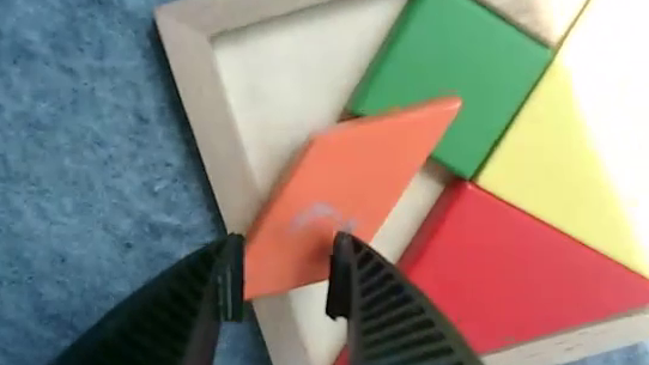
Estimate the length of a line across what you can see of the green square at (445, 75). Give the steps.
True size ≈ 3.6 cm
Endpoints: (386, 39), (514, 117)
Size in pixels = √((514 − 386)² + (117 − 39)²) = 150 px
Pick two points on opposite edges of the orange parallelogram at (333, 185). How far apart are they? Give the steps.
True size ≈ 2.7 cm
Endpoints: (293, 159), (385, 220)
Size in pixels = √((385 − 293)² + (220 − 159)²) = 110 px
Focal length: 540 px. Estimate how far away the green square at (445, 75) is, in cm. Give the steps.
Depth = focal length × true size / size in pixels = 540 × 3.6 / 150 = 13.0 cm
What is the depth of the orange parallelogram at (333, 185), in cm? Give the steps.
Depth = focal length × true size / size in pixels = 540 × 2.7 / 110 = 13.3 cm
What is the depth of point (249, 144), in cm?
13.7
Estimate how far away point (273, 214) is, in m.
0.132
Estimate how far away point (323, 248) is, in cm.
13.5
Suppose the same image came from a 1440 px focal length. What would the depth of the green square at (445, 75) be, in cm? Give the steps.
Depth = focal length × true size / size in pixels = 1440 × 3.6 / 150 = 34.6 cm
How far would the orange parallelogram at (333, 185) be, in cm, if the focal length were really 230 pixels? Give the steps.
Depth = focal length × true size / size in pixels = 230 × 2.7 / 110 = 5.6 cm
